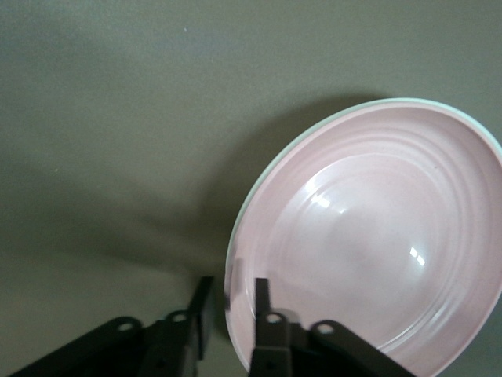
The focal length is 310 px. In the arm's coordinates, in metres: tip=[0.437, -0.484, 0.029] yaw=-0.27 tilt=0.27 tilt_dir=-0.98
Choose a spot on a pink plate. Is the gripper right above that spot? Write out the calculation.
Pink plate: pixel (370, 224)
Spot straight below the gripper: (232, 300)
Error right in the image ≈ 0.092 m
Error up in the image ≈ 0.031 m
Image right, in the arm's axes = (cos(yaw), sin(yaw)) = (cos(-0.27), sin(-0.27)) = (0.964, -0.267)
Image up, in the arm's axes = (-sin(yaw), cos(yaw)) = (0.267, 0.964)
Move = error right × image right + error up × image up = 0.092 × (0.964, -0.267) + 0.031 × (0.267, 0.964) = (0.097, 0.005) m
New position = tip + move = (0.437, -0.484) + (0.097, 0.005) = (0.534, -0.479) m
Length of the move = √(0.097² + 0.005²) = 0.097 m
Lined up (within 0.02 m)? 0.097 ≥ 0.02, so no
